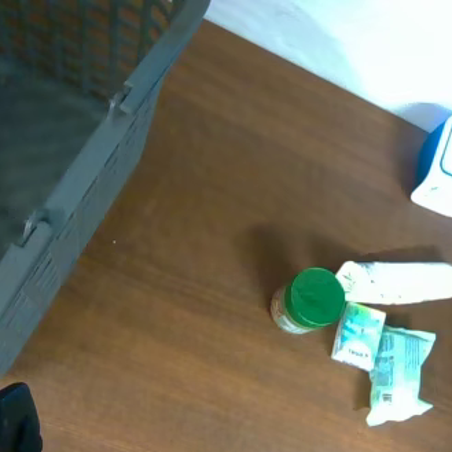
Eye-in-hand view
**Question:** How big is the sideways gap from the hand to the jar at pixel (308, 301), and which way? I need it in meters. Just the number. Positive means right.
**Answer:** 0.053

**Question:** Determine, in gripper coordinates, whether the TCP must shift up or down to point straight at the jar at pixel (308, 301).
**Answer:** down

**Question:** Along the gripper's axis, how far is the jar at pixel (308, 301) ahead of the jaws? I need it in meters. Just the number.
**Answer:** 0.353

